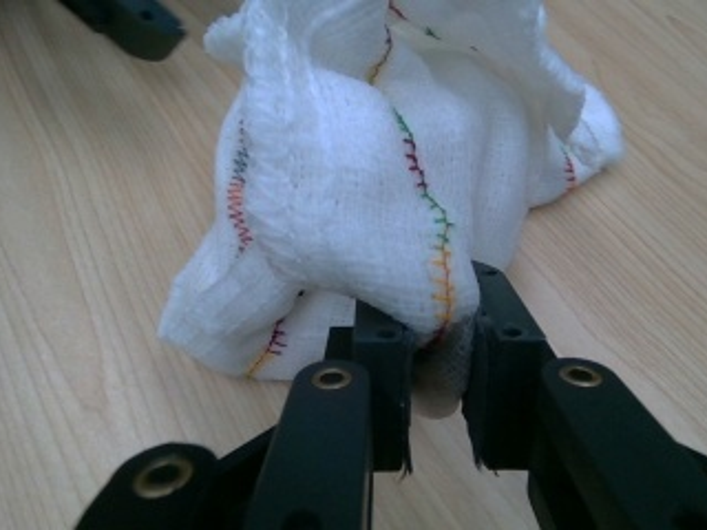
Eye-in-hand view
What's the distance between the surface at <1, 458> and the surface at <299, 202>? (Unit: millimetres) Leave out the unit. 110
Which one is closer to the lens, the surface at <679, 361> or the surface at <323, 204>, in this image? surface at <323, 204>
Figure out whether the surface at <299, 202> or the surface at <100, 111> is nearer the camera. surface at <299, 202>
Work out how far the surface at <206, 462> is from the camera's viewpoint. (Unit: millimetres) Leave out the unit. 59
Give me the range from the camera to the surface at <1, 458>. (Unit: millimetres) Leave out the unit. 127
